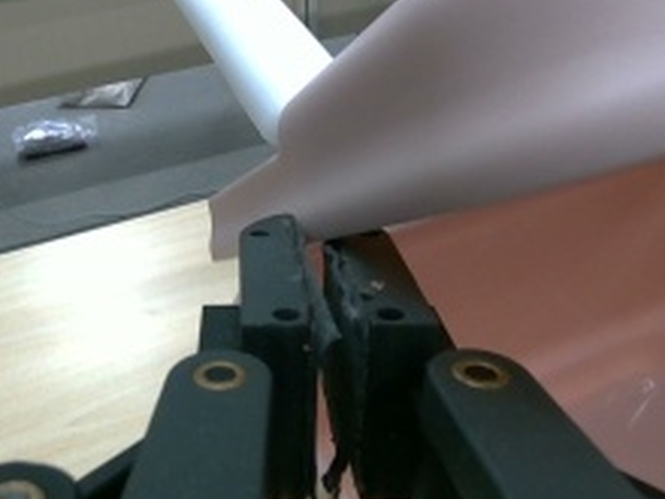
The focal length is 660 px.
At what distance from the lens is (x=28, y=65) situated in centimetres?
139.7

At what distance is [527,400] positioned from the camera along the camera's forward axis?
69 millimetres

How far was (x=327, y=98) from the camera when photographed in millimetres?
102

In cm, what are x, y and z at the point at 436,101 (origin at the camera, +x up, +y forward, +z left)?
(1.9, 8.7, -1.3)

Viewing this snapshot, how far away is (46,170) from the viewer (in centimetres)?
183.3

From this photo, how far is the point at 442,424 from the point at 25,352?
33.2 cm

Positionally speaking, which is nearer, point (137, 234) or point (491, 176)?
point (491, 176)

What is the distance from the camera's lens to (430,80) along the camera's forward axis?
3.40 inches

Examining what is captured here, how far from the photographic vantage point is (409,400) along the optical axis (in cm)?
8.2

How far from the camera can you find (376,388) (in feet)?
0.265

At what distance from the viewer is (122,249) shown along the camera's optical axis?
0.423m

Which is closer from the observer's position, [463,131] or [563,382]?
[463,131]

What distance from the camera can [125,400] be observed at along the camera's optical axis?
12.53 inches

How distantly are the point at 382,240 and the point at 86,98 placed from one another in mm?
2334

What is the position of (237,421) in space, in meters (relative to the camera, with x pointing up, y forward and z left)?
(-0.017, 0.063, 0.009)

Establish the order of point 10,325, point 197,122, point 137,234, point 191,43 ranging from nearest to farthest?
point 10,325, point 137,234, point 191,43, point 197,122

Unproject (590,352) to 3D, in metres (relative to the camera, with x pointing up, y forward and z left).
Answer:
(-0.046, 0.310, -0.114)

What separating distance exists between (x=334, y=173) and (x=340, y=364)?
0.112ft

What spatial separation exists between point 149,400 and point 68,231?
1.387 metres

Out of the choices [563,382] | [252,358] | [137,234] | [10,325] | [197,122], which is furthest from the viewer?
[197,122]

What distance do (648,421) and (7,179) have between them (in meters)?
1.861

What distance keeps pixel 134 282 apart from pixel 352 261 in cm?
32.2

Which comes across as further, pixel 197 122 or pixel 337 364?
pixel 197 122
